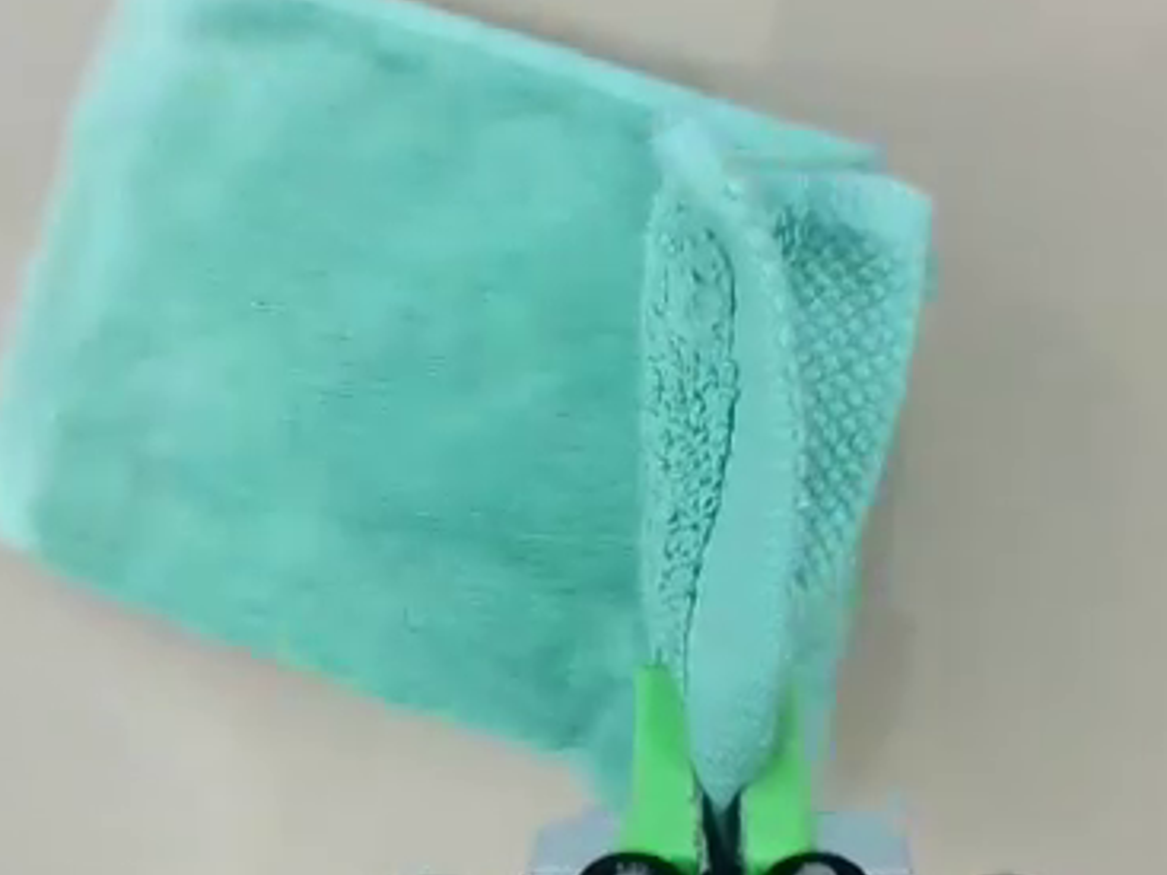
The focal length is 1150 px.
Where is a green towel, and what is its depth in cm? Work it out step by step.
Location: (453, 370)
Endpoints: (363, 689), (571, 51)
Size in pixels = √((571 − 363)² + (689 − 51)²) = 671 px
Real size ≈ 17.2 cm
Depth = focal length × real size / size in pixels = 1150 × 17.2 / 671 = 29.5 cm
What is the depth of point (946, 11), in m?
0.27
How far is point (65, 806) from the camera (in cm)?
31.0
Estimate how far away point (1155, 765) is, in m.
0.30
